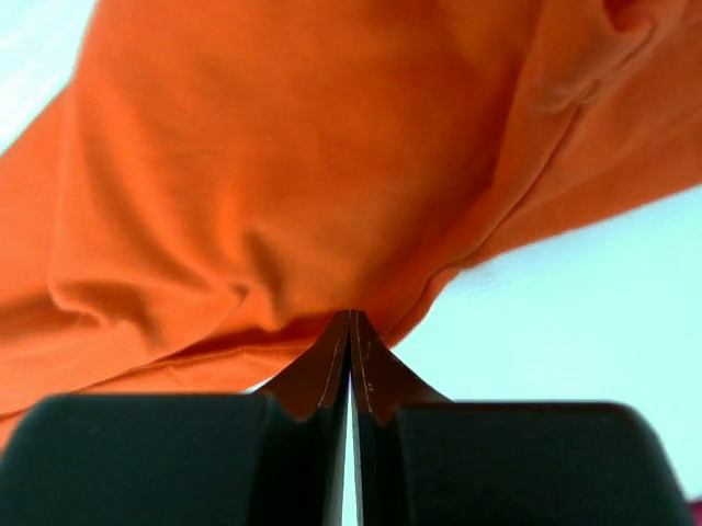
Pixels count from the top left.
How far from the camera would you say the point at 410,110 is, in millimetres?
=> 110 millimetres.
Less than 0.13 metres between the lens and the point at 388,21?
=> Yes.
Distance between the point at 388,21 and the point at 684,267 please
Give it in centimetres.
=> 13.4 centimetres.
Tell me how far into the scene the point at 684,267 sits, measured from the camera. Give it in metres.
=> 0.150 metres.
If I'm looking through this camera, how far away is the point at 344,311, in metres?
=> 0.143 metres.
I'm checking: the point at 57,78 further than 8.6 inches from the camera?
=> No.
